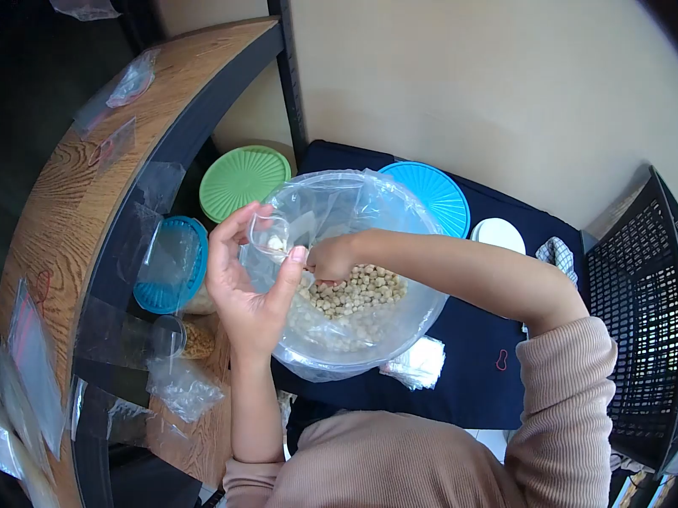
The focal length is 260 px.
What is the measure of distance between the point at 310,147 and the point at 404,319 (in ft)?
1.368

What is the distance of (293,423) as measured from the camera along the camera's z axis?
0.434 meters

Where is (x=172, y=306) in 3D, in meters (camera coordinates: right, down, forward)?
(-0.334, 0.101, 0.440)

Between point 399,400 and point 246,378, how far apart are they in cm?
27.3

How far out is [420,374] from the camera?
1.182ft

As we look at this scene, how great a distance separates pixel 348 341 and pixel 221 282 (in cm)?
19.8

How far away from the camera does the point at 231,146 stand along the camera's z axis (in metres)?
0.672

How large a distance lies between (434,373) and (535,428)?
248 millimetres

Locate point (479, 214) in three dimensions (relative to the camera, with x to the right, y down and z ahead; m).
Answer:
(0.285, -0.084, 0.473)

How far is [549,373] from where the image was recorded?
0.440 feet

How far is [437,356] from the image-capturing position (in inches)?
14.78

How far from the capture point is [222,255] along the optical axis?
0.169m

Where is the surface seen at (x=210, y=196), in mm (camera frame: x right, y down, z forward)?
(-282, -129, 516)

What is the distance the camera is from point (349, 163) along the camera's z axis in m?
0.526

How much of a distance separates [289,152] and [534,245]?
0.622m

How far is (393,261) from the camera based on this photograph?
0.781 feet

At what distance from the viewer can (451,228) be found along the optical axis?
18.04 inches

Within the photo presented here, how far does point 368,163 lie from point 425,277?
0.368 m
